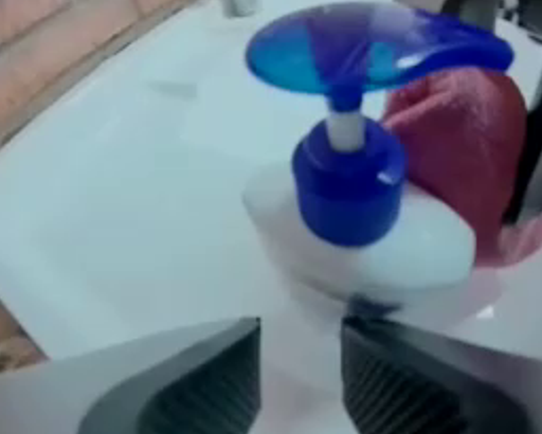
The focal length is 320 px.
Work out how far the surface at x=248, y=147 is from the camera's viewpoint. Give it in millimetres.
295 millimetres.

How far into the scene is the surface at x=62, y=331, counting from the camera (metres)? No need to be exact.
0.19 metres.

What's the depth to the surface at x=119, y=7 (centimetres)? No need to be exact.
33 centimetres.

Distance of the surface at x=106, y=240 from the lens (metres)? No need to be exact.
0.25 metres.

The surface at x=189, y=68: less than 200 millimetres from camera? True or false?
False.

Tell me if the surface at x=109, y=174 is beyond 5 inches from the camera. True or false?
True.

